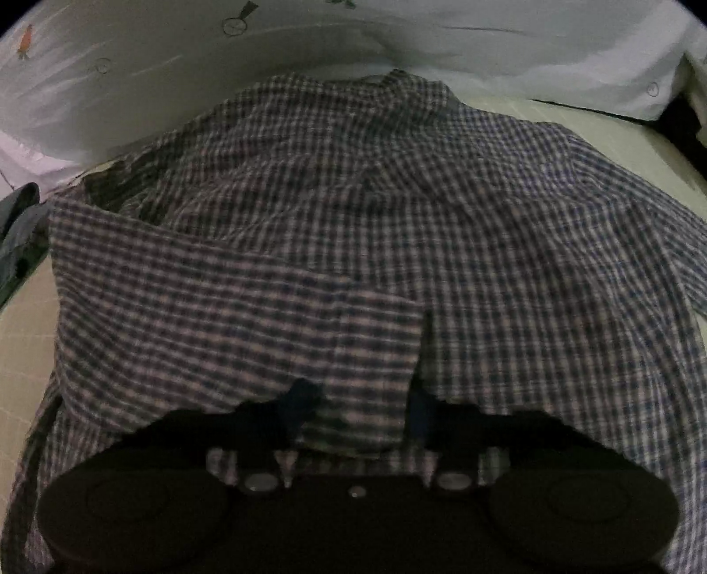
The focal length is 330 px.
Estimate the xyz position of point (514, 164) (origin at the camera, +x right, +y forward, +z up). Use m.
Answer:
(0.137, 0.235, 0.120)

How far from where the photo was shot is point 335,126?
0.26 metres

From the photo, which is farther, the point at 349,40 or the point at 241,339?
the point at 349,40

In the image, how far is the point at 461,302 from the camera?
6.81 inches

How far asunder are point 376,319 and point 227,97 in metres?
0.36

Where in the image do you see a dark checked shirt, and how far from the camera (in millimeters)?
(398, 199), 217 millimeters

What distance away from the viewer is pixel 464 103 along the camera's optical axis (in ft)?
1.09

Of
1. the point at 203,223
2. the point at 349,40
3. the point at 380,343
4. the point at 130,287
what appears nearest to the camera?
the point at 380,343

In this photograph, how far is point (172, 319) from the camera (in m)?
0.16

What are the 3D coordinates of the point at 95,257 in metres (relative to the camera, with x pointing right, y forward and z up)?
(-0.164, 0.161, 0.032)

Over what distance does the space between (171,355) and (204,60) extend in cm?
33.6

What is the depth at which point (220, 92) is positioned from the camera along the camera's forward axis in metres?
0.32

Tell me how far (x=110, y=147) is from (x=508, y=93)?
591 millimetres

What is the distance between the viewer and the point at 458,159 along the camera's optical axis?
23.0 centimetres

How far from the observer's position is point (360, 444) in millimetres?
124

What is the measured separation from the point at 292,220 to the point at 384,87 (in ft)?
0.73

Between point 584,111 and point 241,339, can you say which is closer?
point 241,339

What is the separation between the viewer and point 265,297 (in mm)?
161
